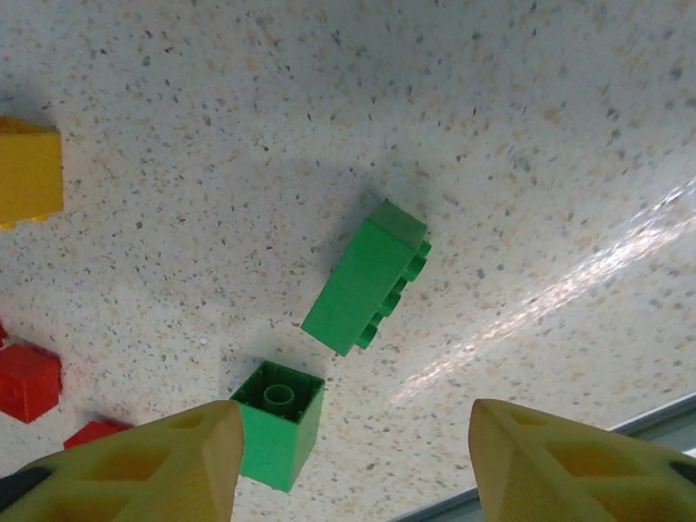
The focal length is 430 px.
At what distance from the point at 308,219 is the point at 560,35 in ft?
0.34

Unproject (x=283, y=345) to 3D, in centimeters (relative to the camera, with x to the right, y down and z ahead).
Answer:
(-3.0, 3.6, 19.4)

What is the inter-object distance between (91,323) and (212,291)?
0.08 metres

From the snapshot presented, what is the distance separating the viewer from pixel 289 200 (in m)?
0.17

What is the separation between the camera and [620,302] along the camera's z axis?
0.479 ft

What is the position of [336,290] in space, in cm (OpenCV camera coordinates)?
(-0.4, 0.8, 14.2)

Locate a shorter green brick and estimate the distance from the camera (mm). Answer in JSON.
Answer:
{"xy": [281, 422], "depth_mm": 168}

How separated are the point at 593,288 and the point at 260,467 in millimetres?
149

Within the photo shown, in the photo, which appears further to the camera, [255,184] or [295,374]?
[295,374]

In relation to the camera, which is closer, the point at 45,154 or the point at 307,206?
the point at 307,206

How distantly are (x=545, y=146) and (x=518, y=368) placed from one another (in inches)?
3.27

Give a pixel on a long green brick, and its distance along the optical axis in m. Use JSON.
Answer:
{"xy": [368, 281], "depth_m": 0.137}

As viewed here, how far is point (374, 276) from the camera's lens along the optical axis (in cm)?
13.6

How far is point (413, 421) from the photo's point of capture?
18.7cm

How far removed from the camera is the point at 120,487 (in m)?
0.06

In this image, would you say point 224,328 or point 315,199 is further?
point 224,328

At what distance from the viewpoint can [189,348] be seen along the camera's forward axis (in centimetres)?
21.2

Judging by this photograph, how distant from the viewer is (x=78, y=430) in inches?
10.31

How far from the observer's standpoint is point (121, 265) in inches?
8.21
